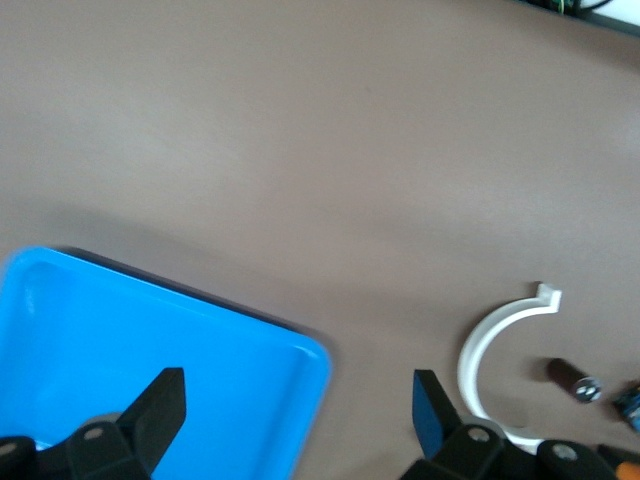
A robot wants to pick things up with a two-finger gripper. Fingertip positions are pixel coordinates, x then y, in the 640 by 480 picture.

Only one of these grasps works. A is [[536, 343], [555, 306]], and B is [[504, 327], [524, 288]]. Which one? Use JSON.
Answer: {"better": "B", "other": "slips"}

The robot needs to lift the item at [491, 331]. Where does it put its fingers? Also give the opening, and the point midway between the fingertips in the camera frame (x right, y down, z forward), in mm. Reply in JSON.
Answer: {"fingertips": [[446, 337], [511, 329]], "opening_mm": 72, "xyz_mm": [170, 97, 422]}

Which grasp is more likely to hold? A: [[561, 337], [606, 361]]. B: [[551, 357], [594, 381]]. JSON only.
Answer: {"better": "B", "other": "misses"}

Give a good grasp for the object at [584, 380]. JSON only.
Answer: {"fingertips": [[552, 394], [582, 358]]}

